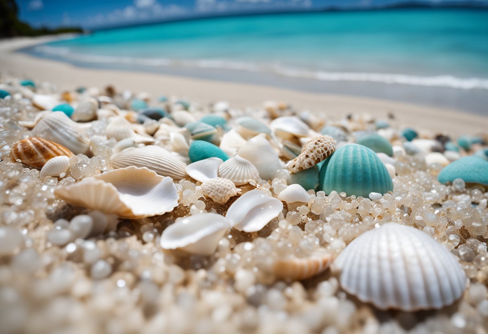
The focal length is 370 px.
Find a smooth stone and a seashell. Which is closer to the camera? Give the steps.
Smooth stone: pixel (205, 151), depth ≈ 23.0 cm
Seashell: pixel (400, 269), depth ≈ 14.2 cm
Compare the depths: 14.2 < 23.0
Closer to the camera: seashell
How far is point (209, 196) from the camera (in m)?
0.191
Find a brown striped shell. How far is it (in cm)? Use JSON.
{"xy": [37, 151], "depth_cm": 20.0}
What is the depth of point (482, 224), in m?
0.190
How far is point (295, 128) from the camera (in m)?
0.272
